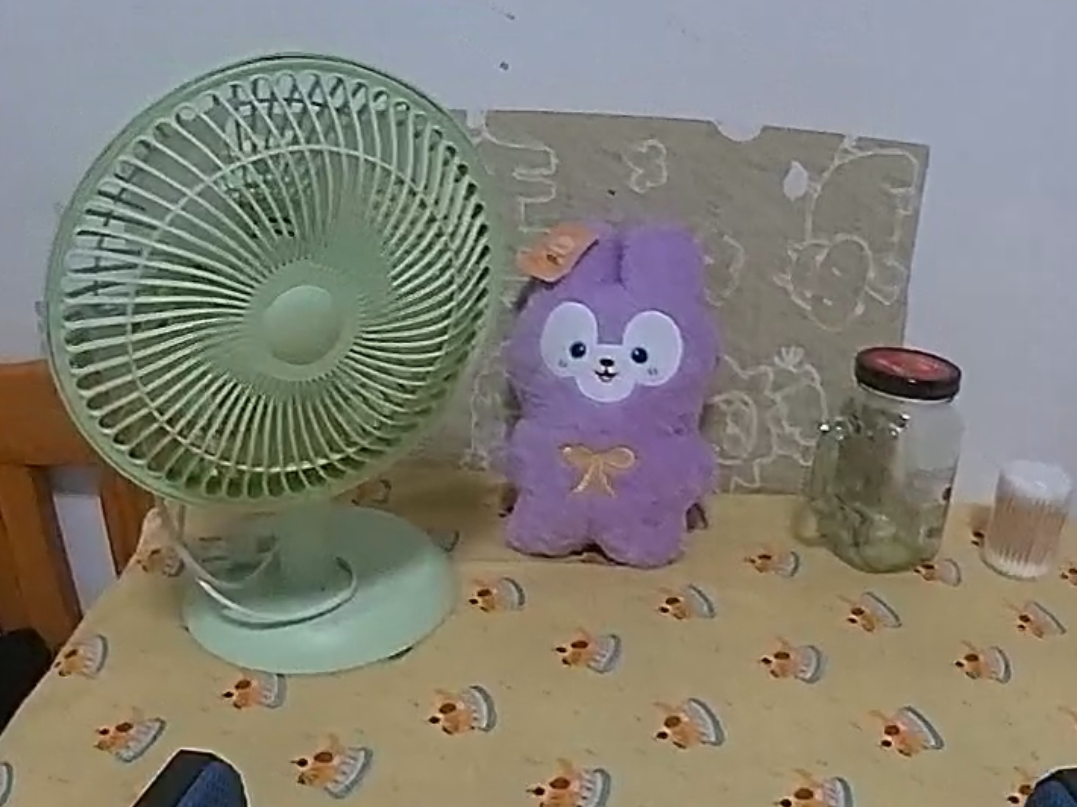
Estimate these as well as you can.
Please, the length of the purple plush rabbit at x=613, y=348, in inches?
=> 8.7 inches.
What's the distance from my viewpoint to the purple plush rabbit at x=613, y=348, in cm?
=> 58.6 centimetres.
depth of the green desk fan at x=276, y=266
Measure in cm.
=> 35.7 centimetres.
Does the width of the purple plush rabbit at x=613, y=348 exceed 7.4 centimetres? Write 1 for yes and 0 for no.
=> 1
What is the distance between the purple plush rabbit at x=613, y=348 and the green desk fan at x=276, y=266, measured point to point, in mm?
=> 266 millimetres.
